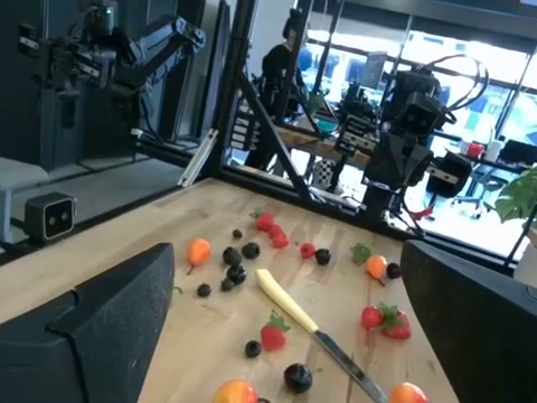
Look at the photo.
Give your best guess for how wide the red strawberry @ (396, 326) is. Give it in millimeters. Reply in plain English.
To fit around the red strawberry @ (396, 326), the fingers should spread 29 mm.
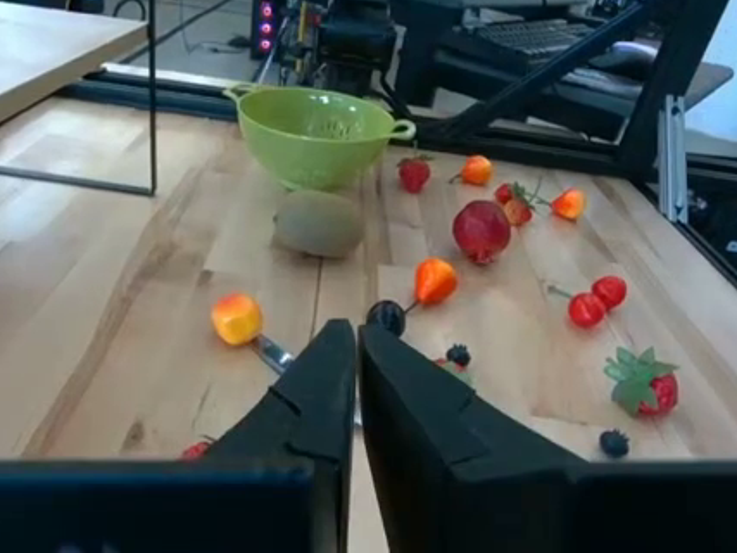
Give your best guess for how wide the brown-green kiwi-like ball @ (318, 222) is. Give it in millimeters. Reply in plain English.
To fit around the brown-green kiwi-like ball @ (318, 222), the fingers should spread 67 mm.
